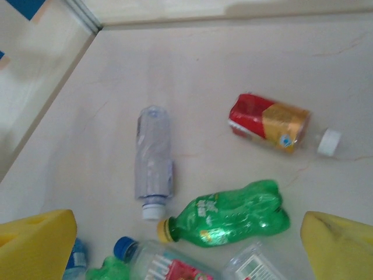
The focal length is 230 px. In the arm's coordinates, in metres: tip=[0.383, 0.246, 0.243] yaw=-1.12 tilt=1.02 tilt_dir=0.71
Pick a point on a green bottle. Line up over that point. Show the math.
Green bottle: at (233, 213)
Where the gripper would land: (252, 247)
Offset right in the picture ≈ -0.016 m
Offset up in the picture ≈ 0.034 m
Picture right, in the arm's axes = (cos(yaw), sin(yaw)) = (cos(-1.12), sin(-1.12)) = (0.436, -0.900)
Picture up, in the arm's axes = (-sin(yaw), cos(yaw)) = (0.900, 0.436)
Move = offset right × picture right + offset up × picture up = -0.016 × (0.436, -0.900) + 0.034 × (0.900, 0.436) = (0.024, 0.029) m
New position = tip + move = (0.383, 0.246) + (0.024, 0.029) = (0.407, 0.275) m
Distance to move = √(0.024² + 0.029²) = 0.038 m
Already lined up (within 0.02 m)? 0.038 ≥ 0.02, so no
